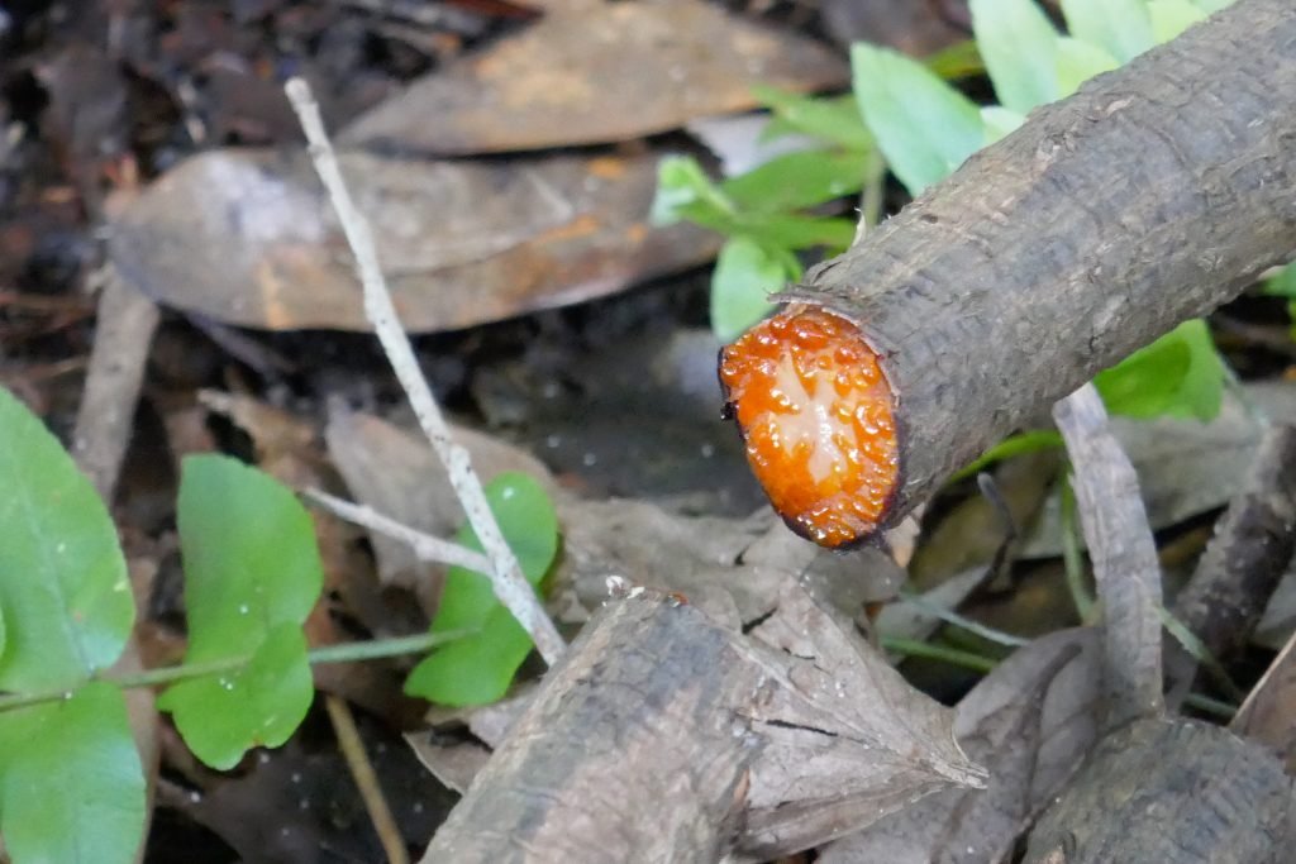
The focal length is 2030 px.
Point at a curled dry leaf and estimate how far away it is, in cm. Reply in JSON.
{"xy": [415, 223], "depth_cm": 35.4}
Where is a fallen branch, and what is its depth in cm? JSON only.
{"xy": [419, 383], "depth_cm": 27.6}
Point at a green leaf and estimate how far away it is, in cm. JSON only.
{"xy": [244, 606], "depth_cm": 27.7}
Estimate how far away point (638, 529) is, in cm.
29.5
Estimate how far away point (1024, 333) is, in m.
0.217
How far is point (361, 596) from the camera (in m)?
0.309
